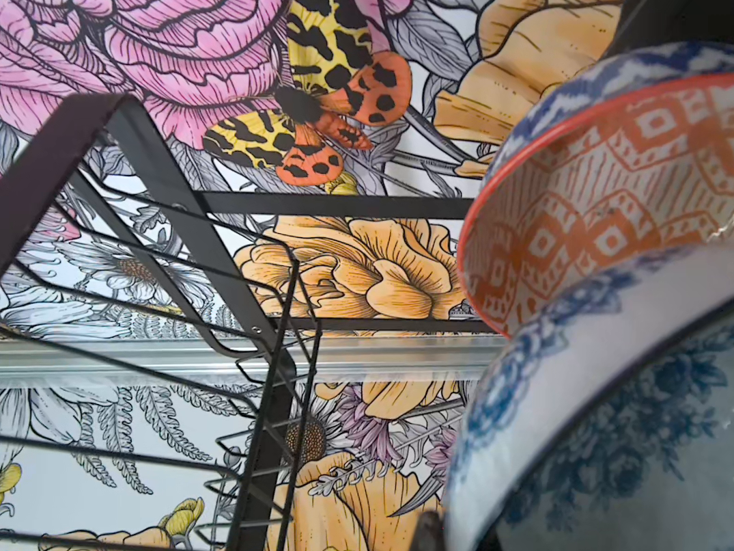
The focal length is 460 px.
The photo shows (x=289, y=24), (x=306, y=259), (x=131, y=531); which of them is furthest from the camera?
(x=131, y=531)

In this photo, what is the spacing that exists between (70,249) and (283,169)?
240 millimetres

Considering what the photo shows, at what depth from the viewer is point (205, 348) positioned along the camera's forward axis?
0.62 m

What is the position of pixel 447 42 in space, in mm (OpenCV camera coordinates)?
(45, -117, 241)

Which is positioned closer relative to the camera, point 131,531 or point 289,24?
point 289,24

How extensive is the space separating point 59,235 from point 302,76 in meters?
0.29

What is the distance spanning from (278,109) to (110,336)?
441 mm

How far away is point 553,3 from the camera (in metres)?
0.21

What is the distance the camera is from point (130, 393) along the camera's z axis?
0.65 meters

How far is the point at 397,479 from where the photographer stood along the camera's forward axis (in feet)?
1.78

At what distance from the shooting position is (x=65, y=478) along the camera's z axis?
61.0 centimetres

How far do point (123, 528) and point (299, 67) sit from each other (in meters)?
0.53

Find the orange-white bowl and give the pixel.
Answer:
[684, 180]

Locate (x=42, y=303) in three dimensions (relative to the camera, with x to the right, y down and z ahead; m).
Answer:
(-0.332, 0.026, 0.566)

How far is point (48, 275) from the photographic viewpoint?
20.25 inches

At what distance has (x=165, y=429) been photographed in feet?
2.02

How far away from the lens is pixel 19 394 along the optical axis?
26.38 inches

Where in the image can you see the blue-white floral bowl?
(698, 465)

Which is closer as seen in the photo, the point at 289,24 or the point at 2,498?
the point at 289,24
